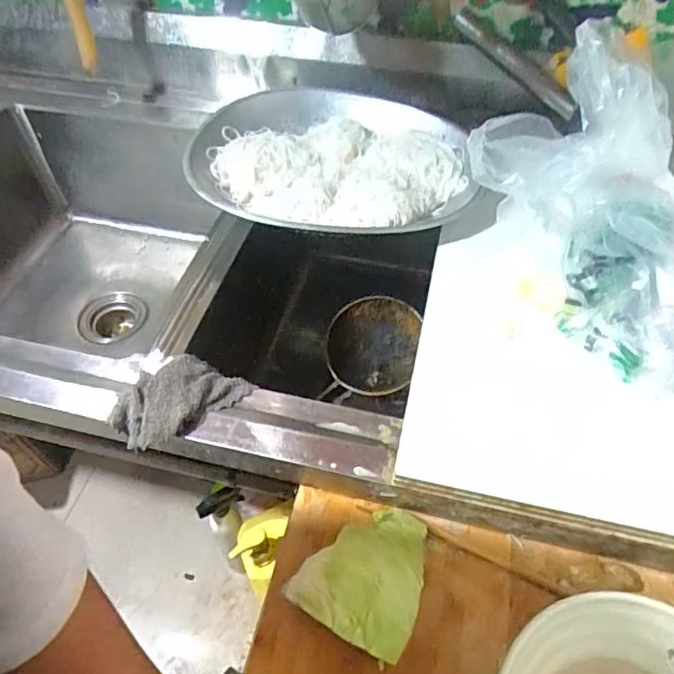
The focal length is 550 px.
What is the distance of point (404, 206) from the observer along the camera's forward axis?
64.4 cm

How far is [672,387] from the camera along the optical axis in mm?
483

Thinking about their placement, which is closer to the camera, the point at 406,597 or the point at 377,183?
the point at 406,597

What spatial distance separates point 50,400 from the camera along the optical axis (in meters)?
0.540

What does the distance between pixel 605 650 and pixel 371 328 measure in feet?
1.655

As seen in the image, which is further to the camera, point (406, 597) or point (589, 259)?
point (589, 259)

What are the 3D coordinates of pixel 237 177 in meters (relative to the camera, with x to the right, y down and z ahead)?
(-0.129, -0.207, 0.712)

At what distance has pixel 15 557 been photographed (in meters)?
0.285

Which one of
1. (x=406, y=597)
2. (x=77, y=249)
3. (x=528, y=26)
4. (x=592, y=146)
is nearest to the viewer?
(x=592, y=146)

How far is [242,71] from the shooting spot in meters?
0.897

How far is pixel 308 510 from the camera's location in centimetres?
53.2

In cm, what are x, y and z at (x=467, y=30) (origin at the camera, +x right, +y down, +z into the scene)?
(17.2, -40.5, 72.5)

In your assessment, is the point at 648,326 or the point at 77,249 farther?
the point at 77,249

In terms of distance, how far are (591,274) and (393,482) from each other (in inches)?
10.64

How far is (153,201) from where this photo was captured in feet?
3.387

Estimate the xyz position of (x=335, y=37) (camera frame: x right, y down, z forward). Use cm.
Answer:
(-0.2, -40.8, 74.6)

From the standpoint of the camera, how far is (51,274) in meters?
1.019

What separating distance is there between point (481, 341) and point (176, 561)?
90.1cm

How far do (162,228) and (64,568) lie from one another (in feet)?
2.742

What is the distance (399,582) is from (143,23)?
89.4cm

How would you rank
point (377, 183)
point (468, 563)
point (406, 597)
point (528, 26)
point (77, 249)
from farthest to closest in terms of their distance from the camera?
point (77, 249)
point (528, 26)
point (377, 183)
point (468, 563)
point (406, 597)

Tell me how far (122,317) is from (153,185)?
250mm

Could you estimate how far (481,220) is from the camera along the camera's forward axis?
0.629 meters
